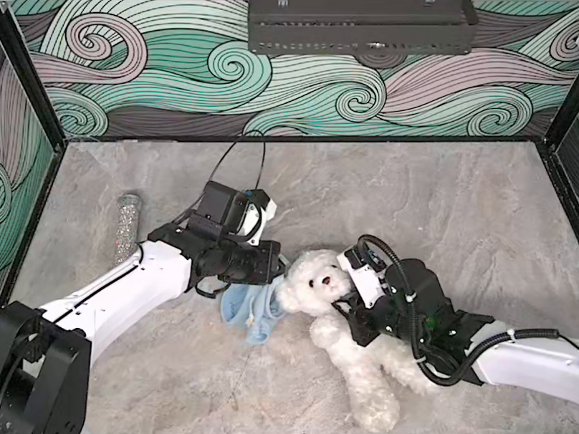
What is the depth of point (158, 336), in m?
0.92
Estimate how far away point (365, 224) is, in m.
1.08
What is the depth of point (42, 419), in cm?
43.6
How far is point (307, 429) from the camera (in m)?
0.82
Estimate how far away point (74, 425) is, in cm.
47.7
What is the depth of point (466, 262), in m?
1.02
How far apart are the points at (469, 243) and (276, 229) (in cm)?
38.9
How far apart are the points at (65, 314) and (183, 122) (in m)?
0.80
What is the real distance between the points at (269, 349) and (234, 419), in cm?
12.6
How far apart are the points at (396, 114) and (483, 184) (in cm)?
25.3
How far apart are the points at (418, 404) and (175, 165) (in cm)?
70.8
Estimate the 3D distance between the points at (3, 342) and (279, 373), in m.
0.52
